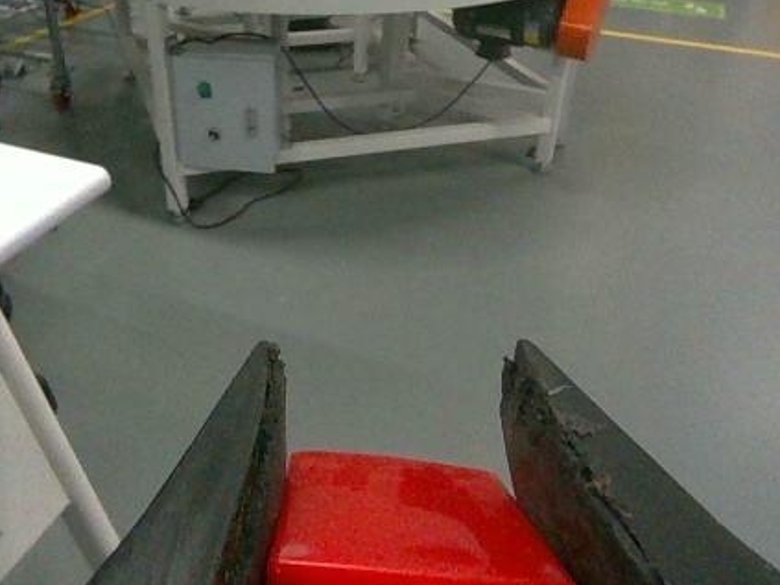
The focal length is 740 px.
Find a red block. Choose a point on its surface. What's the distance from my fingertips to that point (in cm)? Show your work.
Where the fingertips would meet: at (385, 386), depth: about 10.1 cm
Red block: at (421, 550), depth: about 7.5 cm
Forward = object depth - fingertip depth = 7.5 - 10.1 = -2.6 cm
Right of the fingertips: about 0.1 cm
Down from the fingertips: about 1.1 cm
Total distance = sqrt(forward^2 + right^2 + down^2) = sqrt((-2.6)^2 + 0.1^2 + 1.1^2) = 2.8 cm
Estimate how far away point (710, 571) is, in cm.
6.3
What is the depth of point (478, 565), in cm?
7.3
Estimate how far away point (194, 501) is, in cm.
7.0
